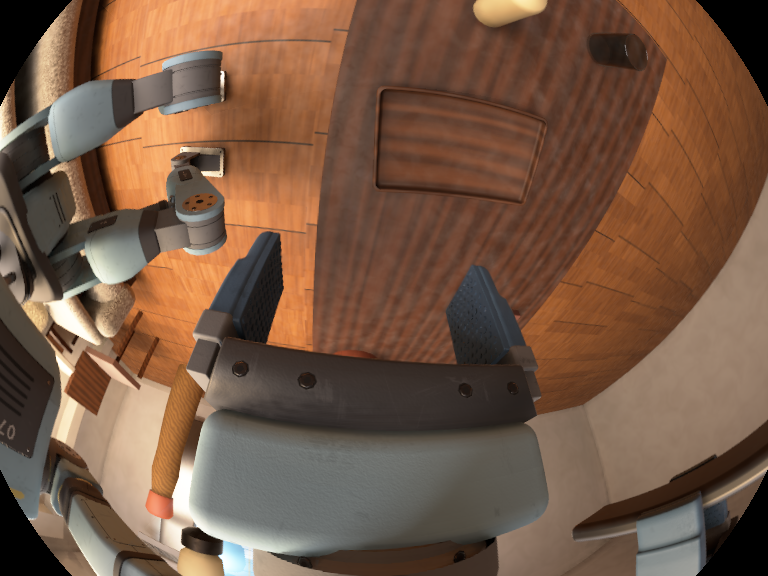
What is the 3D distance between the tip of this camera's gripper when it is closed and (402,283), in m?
0.582

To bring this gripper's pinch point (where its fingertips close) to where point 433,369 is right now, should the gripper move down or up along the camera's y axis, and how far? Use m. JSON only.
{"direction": "down", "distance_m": 0.029}

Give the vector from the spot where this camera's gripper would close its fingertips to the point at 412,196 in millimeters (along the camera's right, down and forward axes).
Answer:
(68, -194, 402)

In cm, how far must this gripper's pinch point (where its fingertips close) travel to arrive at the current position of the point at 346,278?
56.9

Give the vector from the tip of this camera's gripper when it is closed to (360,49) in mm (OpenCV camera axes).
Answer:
(-37, -419, 184)

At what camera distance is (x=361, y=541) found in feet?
0.110

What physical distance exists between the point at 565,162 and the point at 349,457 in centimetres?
68.8

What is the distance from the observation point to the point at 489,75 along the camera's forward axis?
342 millimetres

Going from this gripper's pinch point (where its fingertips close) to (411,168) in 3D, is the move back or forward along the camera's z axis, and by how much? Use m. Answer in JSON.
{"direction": "forward", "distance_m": 0.354}

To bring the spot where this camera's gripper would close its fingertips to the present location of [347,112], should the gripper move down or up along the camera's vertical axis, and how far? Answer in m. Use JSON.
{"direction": "up", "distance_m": 0.326}

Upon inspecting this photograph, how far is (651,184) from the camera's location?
2.614 ft

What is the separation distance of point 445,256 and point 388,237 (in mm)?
160

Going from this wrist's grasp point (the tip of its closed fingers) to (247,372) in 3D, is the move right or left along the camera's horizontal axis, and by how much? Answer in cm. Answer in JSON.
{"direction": "left", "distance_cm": 2.9}

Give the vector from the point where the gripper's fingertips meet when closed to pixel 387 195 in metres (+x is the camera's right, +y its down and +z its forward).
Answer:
(0.013, -0.194, 0.399)

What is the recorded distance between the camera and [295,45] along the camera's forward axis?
0.533m

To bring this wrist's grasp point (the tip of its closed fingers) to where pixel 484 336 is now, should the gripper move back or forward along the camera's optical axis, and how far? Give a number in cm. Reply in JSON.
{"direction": "back", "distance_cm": 2.6}

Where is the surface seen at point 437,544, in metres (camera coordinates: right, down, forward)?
(0.011, 0.055, 0.034)

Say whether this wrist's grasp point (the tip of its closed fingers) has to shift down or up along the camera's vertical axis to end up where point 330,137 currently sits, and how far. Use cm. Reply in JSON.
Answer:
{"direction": "up", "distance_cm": 28.9}

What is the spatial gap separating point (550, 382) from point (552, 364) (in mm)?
573

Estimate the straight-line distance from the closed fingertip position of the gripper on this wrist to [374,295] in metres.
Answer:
0.610
